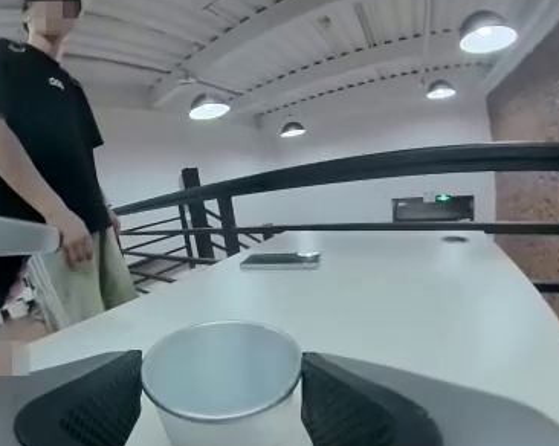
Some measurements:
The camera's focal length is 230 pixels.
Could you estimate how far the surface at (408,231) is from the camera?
Looks like 634 millimeters.

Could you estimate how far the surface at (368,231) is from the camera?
Looks like 690 millimeters.

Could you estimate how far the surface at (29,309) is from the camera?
Looks like 1641 millimeters.

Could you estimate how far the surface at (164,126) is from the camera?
Looks like 3694 millimeters.

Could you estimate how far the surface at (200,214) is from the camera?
Looks like 2669 millimeters.

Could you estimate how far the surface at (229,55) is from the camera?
Looks like 2646 millimeters.

